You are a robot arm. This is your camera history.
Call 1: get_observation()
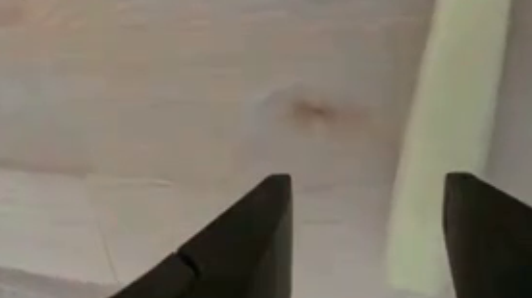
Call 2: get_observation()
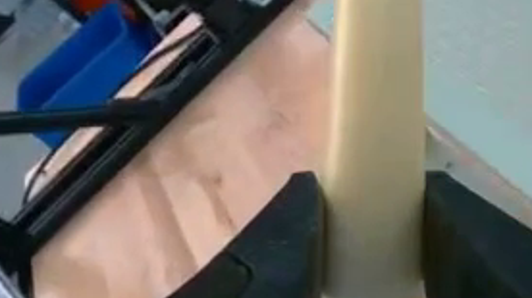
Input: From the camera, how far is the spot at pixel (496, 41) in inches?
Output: 10.2
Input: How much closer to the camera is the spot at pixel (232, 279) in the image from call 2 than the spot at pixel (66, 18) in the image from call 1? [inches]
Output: 4.1
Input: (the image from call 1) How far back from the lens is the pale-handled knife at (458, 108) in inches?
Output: 5.5
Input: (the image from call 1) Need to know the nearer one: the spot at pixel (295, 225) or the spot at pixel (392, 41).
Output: spot at pixel (392, 41)
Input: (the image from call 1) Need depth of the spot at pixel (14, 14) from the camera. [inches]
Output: 7.0
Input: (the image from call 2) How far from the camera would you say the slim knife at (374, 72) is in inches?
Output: 4.0
